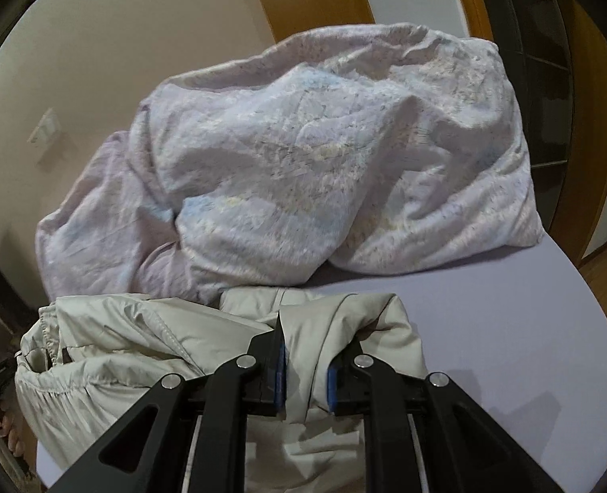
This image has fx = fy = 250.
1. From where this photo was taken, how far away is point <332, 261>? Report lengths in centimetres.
33.5cm
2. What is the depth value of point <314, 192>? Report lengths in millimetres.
278mm
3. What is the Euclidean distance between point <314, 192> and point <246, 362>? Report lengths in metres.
0.229m
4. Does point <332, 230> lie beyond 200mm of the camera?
yes
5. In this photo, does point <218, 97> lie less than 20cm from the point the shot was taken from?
no
